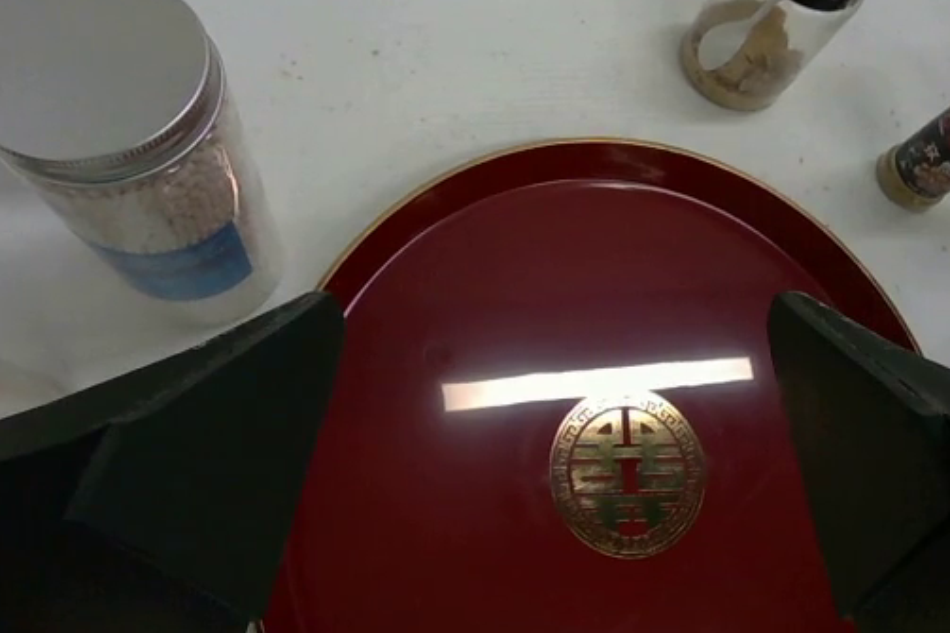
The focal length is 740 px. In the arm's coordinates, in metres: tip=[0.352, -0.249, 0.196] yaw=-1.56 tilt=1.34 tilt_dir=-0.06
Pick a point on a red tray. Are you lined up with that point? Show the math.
Red tray: at (554, 477)
Going straight down, the gripper lands at: (451, 447)
Offset right in the image ≈ 0.043 m
Offset up in the image ≈ -0.009 m
Image right, in the arm's axes = (cos(yaw), sin(yaw)) = (cos(-1.56), sin(-1.56)) = (0.011, -1.000)
Image up, in the arm's axes = (-sin(yaw), cos(yaw)) = (1.000, 0.011)
Move = offset right * image right + offset up * image up = 0.043 * (0.011, -1.000) + (-0.009) * (1.000, 0.011) = (-0.009, -0.043) m
Goal = tip + move = (0.352, -0.249) + (-0.009, -0.043) = (0.343, -0.292) m
Length of the move = sqrt((-0.009)^2 + (-0.043)^2) = 0.044 m
Lined up (within 0.02 m)? 0.044 >= 0.02, so no
